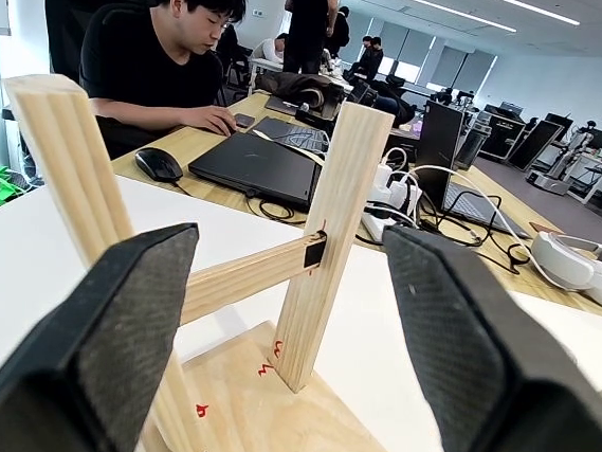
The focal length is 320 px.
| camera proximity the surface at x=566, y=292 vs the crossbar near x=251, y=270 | the crossbar near x=251, y=270 |
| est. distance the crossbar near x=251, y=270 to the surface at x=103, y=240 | 7.7 centimetres |
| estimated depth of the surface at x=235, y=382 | 25.3 centimetres |
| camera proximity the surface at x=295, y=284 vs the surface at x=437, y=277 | the surface at x=437, y=277 |
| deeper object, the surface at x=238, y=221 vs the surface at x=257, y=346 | the surface at x=238, y=221 |
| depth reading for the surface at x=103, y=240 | 10.2 centimetres |
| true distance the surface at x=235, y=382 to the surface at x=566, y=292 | 67.8 centimetres |
